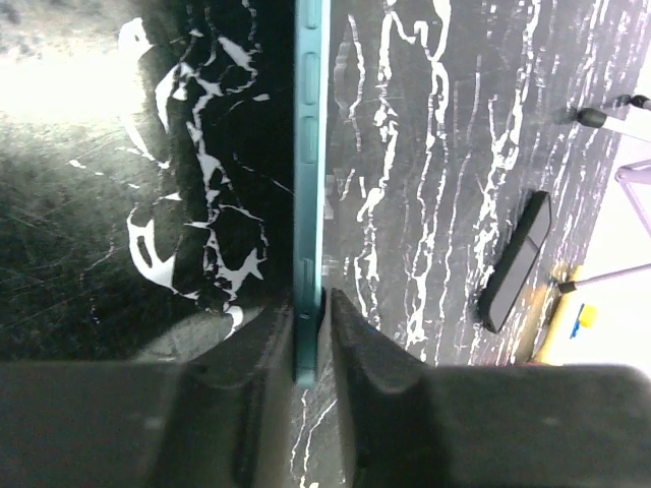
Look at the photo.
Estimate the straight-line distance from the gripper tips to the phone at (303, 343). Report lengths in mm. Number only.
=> 31
